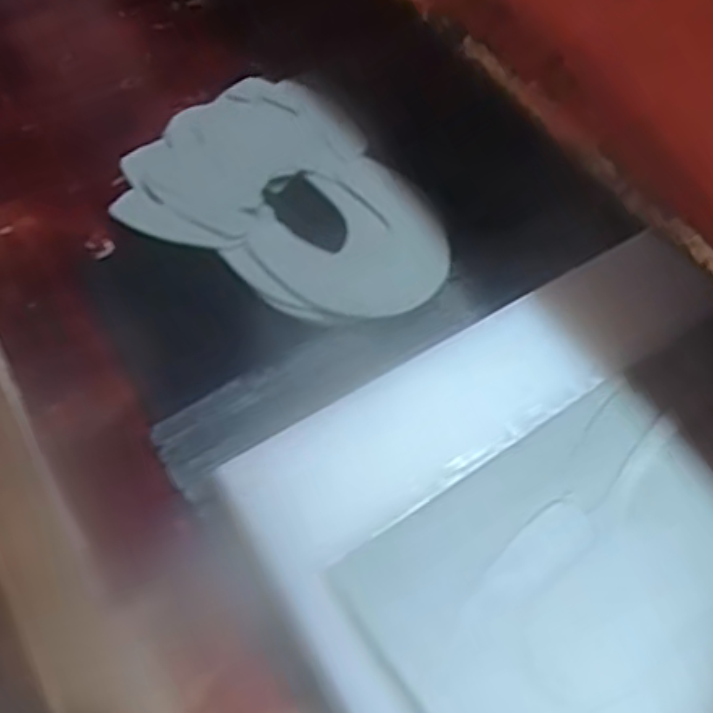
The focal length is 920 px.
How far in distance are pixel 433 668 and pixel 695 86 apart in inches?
9.44

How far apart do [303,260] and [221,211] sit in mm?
54

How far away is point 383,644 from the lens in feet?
1.190

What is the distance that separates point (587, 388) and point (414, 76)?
29.5 centimetres

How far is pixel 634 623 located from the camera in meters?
0.360

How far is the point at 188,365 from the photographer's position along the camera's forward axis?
1.583 feet

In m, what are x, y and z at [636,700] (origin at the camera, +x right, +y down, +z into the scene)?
(0.101, 0.124, 0.346)

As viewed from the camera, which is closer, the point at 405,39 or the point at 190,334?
the point at 190,334

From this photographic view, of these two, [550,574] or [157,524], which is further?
[157,524]

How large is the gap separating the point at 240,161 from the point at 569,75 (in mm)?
203

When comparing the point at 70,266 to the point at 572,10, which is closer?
the point at 572,10

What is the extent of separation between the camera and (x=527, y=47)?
0.403m

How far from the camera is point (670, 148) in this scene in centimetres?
36.6

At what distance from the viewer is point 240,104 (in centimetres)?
55.5

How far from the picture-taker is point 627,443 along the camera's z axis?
398 mm

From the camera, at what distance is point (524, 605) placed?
368 mm

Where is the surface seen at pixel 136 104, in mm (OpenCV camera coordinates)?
(-144, -165, 592)

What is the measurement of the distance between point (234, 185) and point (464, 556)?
0.245 m

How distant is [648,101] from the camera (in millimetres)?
360

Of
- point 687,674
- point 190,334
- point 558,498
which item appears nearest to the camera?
point 687,674

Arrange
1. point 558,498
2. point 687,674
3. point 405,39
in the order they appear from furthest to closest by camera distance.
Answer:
point 405,39
point 558,498
point 687,674

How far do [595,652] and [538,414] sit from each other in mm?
100

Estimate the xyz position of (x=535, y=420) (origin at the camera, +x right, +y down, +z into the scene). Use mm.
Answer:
(78, 27, 406)
